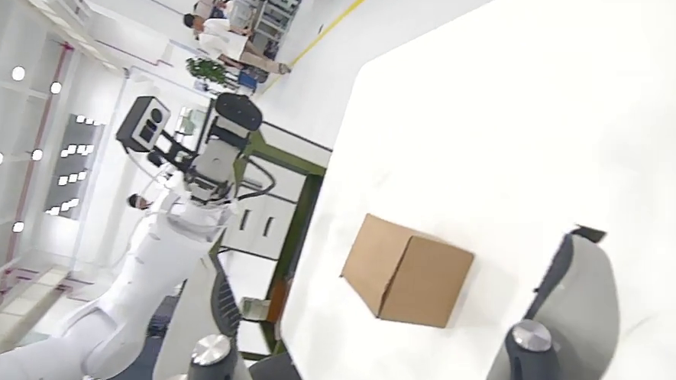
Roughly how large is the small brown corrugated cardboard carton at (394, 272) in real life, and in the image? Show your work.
Real size ≈ 11.6 cm
Opposite edges: (349, 254), (457, 298)
Size in pixels = √((457 - 349)² + (298 - 254)²) = 117 px
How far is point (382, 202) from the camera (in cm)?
54.0
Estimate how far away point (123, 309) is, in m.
0.580
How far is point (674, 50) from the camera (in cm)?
22.8
